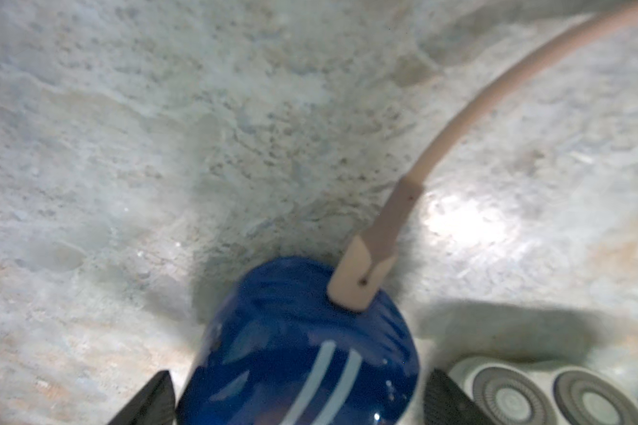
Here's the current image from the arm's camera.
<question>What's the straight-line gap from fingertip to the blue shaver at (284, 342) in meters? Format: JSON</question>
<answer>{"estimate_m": 0.028}</answer>
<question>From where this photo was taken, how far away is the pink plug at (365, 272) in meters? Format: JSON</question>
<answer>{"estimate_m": 0.084}</answer>
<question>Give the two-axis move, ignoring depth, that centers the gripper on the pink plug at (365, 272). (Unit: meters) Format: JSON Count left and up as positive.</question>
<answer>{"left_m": -0.017, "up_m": 0.034}</answer>
